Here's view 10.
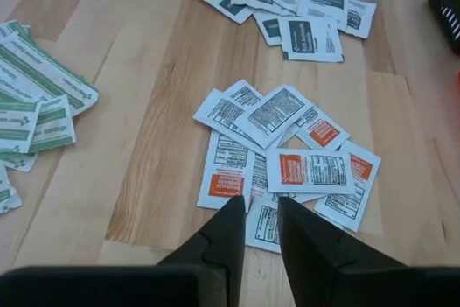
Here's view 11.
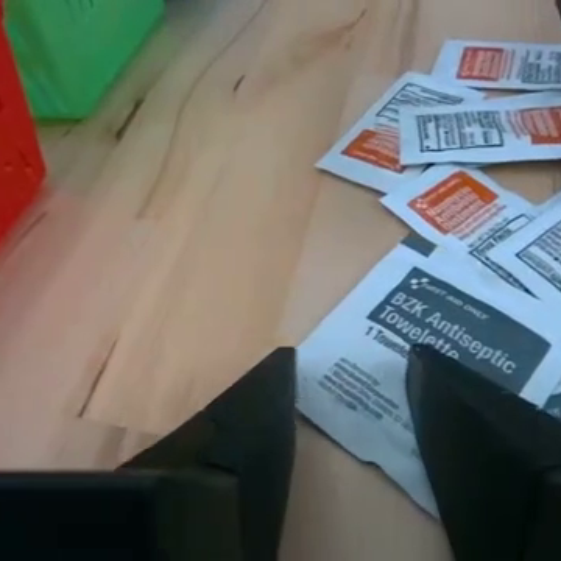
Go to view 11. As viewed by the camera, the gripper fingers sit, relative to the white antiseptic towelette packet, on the left.
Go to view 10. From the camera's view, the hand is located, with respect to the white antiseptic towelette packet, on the right.
